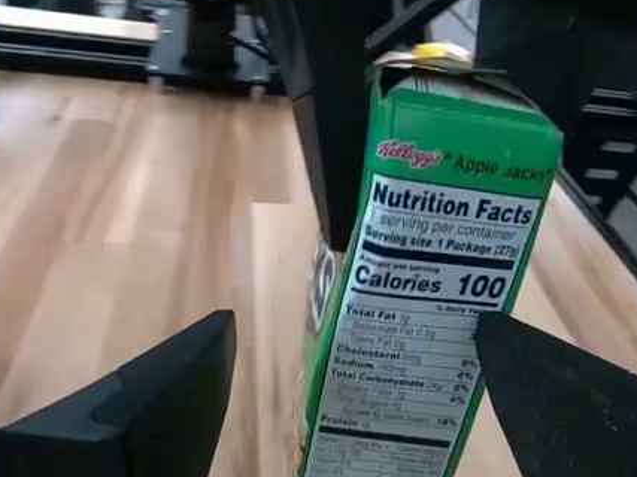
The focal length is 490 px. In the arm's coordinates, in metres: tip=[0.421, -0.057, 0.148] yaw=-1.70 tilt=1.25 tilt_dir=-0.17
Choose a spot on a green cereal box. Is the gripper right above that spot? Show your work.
Green cereal box: at (463, 143)
Spot straight below the gripper: (364, 334)
Error right in the picture ≈ 0.011 m
Error up in the picture ≈ 0.013 m
Picture right, in the arm's axes = (cos(yaw), sin(yaw)) = (cos(-1.70), sin(-1.70)) = (-0.129, -0.992)
Picture up, in the arm's axes = (-sin(yaw), cos(yaw)) = (0.992, -0.129)
Move = error right * picture right + error up * picture up = 0.011 * (-0.129, -0.992) + 0.013 * (0.992, -0.129) = (0.011, -0.013) m
Goal = tip + move = (0.421, -0.057) + (0.011, -0.013) = (0.432, -0.070) m
Length of the move = sqrt(0.011^2 + (-0.013)^2) = 0.017 m
Lined up (within 0.02 m)? 0.017 < 0.02, so yes
